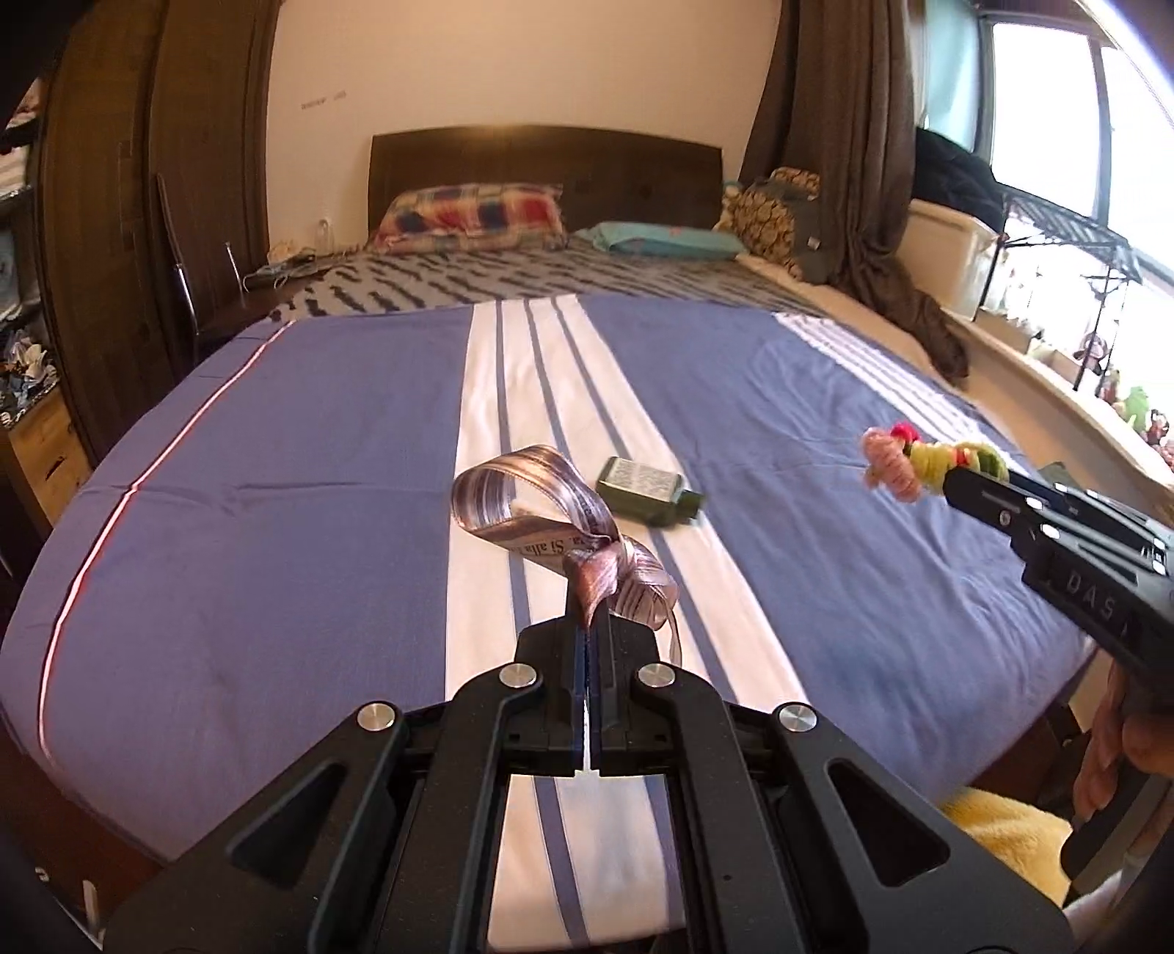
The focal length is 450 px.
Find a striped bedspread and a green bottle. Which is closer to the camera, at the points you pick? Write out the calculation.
Striped bedspread: at (263, 568), depth: about 26.7 cm
Green bottle: at (637, 492), depth: about 33.2 cm
Depths: 26.7 < 33.2
Answer: striped bedspread
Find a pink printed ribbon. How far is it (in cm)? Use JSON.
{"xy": [605, 564], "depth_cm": 11.3}
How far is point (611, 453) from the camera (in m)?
0.410
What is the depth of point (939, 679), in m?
0.215
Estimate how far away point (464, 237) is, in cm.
126.9
